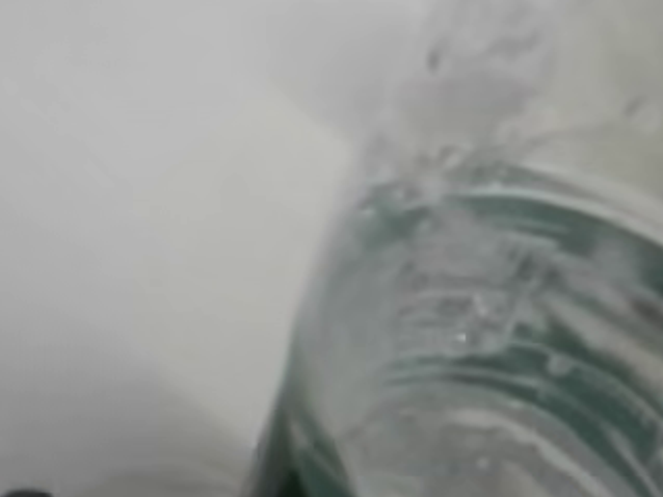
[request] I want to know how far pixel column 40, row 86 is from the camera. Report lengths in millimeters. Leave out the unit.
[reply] 245
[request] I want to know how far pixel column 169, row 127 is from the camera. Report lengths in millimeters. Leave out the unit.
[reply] 246
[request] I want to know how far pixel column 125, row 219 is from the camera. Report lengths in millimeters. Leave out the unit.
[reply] 220
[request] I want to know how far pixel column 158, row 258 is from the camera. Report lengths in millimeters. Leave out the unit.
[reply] 213
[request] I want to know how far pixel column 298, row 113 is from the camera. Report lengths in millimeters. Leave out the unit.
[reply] 264
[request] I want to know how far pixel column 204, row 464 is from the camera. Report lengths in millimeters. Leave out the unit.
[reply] 179
